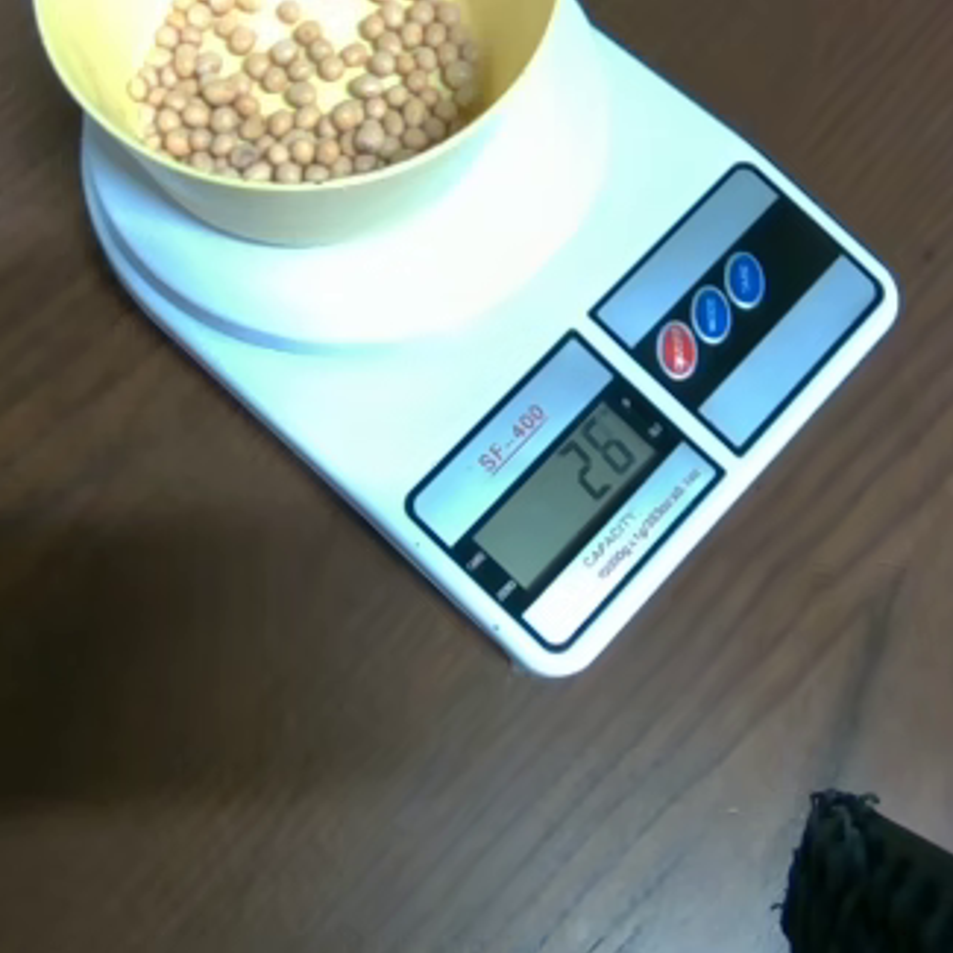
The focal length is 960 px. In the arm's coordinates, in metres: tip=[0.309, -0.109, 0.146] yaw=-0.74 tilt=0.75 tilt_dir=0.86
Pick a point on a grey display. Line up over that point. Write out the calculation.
Grey display: at (596, 482)
Going straight down, the gripper lands at: (359, 834)
Gap right in the image ~ 0.060 m
Gap up in the image ~ 0.087 m
Image right, in the arm's axes = (cos(yaw), sin(yaw)) = (cos(-0.74), sin(-0.74)) = (0.738, -0.674)
Image up, in the arm's axes = (-sin(yaw), cos(yaw)) = (0.674, 0.738)
Move = gap right * image right + gap up * image up = 0.060 * (0.738, -0.674) + 0.087 * (0.674, 0.738) = (0.103, 0.024) m
Goal = tip + move = (0.309, -0.109) + (0.103, 0.024) = (0.412, -0.085) m
Distance to move = sqrt(0.103**2 + 0.024**2) = 0.106 m
Lined up already (within 0.02 m)? 0.106 >= 0.02, so no
